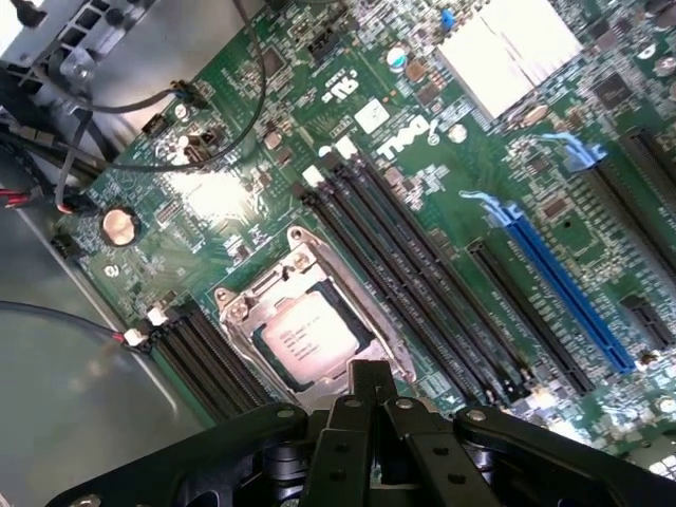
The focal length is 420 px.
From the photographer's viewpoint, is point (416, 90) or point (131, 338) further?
point (131, 338)

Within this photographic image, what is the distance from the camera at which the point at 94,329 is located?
0.750 ft

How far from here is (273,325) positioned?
0.727ft

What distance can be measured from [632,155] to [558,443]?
151 millimetres

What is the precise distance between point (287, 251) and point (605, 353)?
16.0 centimetres

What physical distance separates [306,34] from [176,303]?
16.0 cm

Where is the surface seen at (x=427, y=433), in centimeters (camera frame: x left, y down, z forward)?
(-2.0, 3.9, 9.1)

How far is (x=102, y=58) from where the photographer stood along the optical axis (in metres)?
0.24

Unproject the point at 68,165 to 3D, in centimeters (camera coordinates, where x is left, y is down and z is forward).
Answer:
(13.5, -4.7, 20.7)

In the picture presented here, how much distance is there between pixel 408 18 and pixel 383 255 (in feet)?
0.36

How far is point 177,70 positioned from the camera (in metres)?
0.23

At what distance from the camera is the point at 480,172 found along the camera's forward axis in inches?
7.73

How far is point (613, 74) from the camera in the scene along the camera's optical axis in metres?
0.18

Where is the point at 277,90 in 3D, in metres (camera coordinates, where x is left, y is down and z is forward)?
(0.030, -0.084, 0.207)

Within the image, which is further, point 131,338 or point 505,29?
point 131,338

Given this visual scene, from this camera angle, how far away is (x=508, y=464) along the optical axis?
0.303 ft

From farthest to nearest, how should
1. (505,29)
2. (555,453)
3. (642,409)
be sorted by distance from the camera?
(642,409) → (505,29) → (555,453)

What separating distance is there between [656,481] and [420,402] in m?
0.05

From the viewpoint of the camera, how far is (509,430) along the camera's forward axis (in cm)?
9.4

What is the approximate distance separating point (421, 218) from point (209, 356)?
140mm

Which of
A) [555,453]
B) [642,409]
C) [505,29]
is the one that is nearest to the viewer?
[555,453]

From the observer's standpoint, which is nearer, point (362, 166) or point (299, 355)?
point (362, 166)

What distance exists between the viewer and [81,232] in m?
0.24
